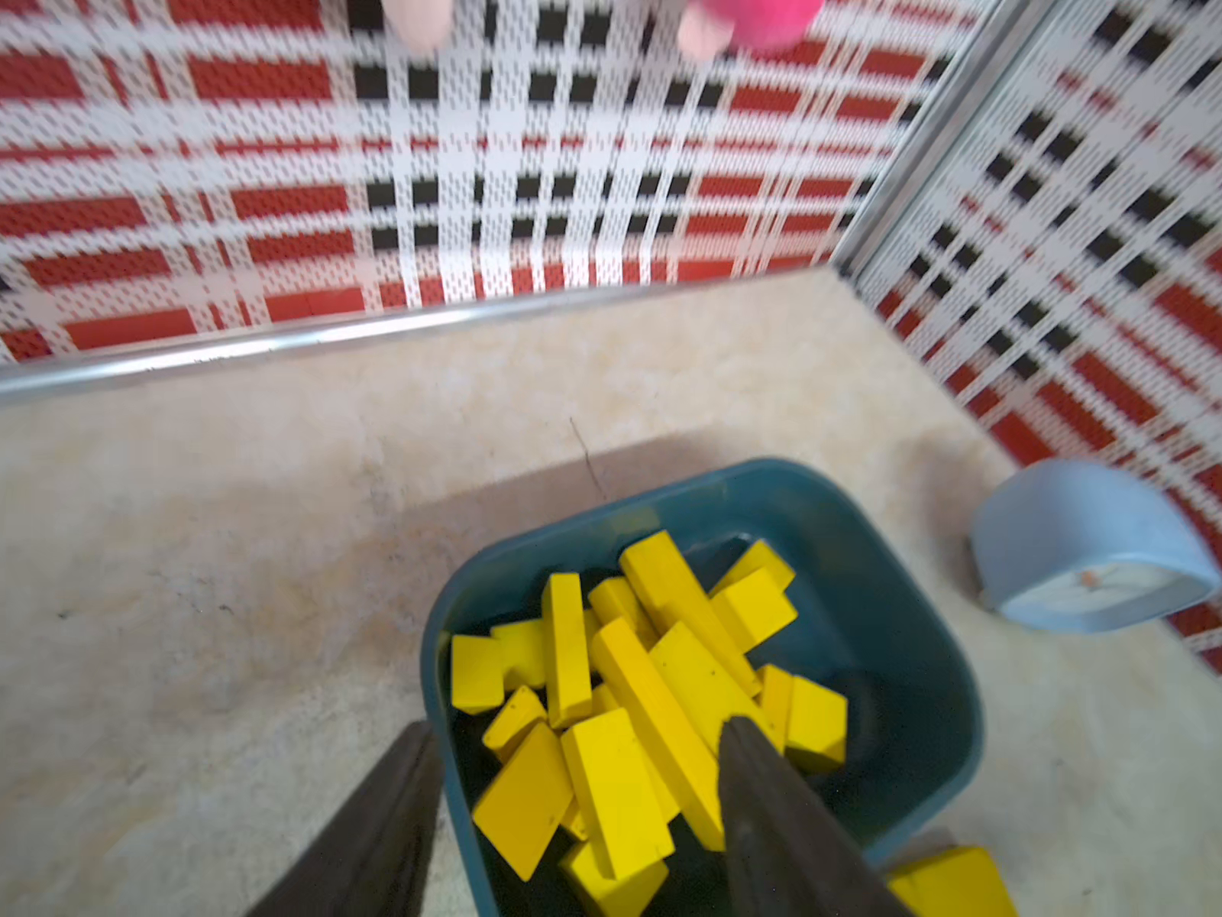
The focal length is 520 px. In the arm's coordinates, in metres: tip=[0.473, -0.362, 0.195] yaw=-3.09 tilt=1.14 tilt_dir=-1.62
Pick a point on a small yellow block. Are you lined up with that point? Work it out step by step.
Small yellow block: at (519, 810)
Going straight down, the gripper lands at: (507, 815)
Error right in the image ≈ 0.005 m
Error up in the image ≈ 0.003 m
Image right, in the arm's axes = (cos(yaw), sin(yaw)) = (cos(-3.09), sin(-3.09)) = (-0.999, -0.052)
Image up, in the arm's axes = (-sin(yaw), cos(yaw)) = (0.052, -0.999)
Move = error right × image right + error up × image up = 0.005 × (-0.999, -0.052) + 0.003 × (0.052, -0.999) = (-0.005, -0.003) m
New position = tip + move = (0.473, -0.362) + (-0.005, -0.003) = (0.468, -0.365) m
Length of the move = √((-0.005)² + (-0.003)²) = 0.006 m
Lined up (within 0.02 m)? 0.006 < 0.02, so yes
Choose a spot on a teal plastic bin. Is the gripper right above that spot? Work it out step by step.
Teal plastic bin: at (866, 641)
Going straight down, the gripper lands at: (507, 815)
Error right in the image ≈ 0.204 m
Error up in the image ≈ 0.084 m
Image right, in the arm's axes = (cos(yaw), sin(yaw)) = (cos(-3.09), sin(-3.09)) = (-0.999, -0.052)
Image up, in the arm's axes = (-sin(yaw), cos(yaw)) = (0.052, -0.999)
Move = error right × image right + error up × image up = 0.204 × (-0.999, -0.052) + 0.084 × (0.052, -0.999) = (-0.199, -0.095) m
New position = tip + move = (0.473, -0.362) + (-0.199, -0.095) = (0.274, -0.457) m
Length of the move = √((-0.199)² + (-0.095)²) = 0.221 m
Lined up (within 0.02 m)? 0.221 ≥ 0.02, so no
